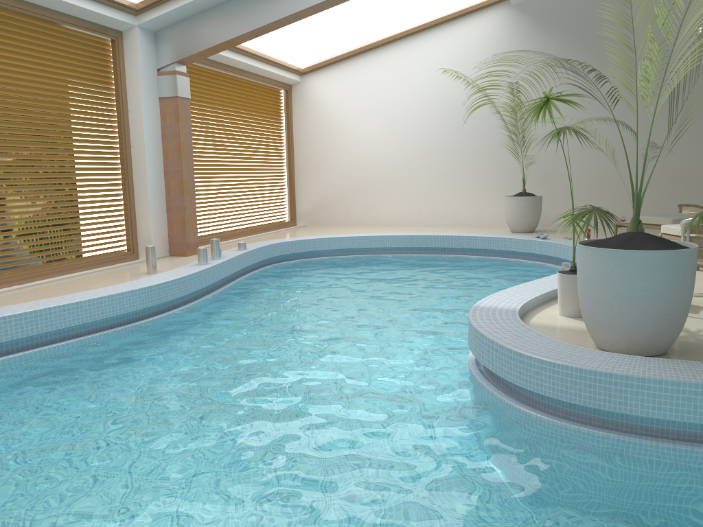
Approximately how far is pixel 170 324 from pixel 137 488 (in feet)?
10.2

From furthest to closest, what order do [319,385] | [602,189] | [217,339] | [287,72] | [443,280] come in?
[287,72] > [602,189] > [443,280] > [217,339] > [319,385]

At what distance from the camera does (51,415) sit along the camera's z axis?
3.55 metres

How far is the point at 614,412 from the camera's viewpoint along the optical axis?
3.18m

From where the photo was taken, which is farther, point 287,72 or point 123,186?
point 287,72

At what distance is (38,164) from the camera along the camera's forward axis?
7070mm

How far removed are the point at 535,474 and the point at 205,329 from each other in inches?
138

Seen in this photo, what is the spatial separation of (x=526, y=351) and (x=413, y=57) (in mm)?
9752

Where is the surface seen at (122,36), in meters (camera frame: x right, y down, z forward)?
(-2.99, -2.97, 7.95)

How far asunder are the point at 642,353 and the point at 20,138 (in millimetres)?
6598

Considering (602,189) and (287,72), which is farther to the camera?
(287,72)

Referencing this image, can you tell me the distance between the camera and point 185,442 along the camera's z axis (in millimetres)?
3140

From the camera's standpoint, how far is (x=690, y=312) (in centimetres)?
461

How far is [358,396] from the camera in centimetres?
374

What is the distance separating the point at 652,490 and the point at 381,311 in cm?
361

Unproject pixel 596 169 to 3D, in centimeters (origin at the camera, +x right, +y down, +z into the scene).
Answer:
(455, -175, 1127)

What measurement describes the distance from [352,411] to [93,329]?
3024mm

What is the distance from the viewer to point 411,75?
12.1m

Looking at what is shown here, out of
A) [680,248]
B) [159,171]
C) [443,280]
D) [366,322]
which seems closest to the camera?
[680,248]

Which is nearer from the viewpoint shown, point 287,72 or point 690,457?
point 690,457

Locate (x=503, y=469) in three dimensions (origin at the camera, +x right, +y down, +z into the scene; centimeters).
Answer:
(70, 94, 278)

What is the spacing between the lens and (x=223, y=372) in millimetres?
4263

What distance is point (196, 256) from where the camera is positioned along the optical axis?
8.59 m
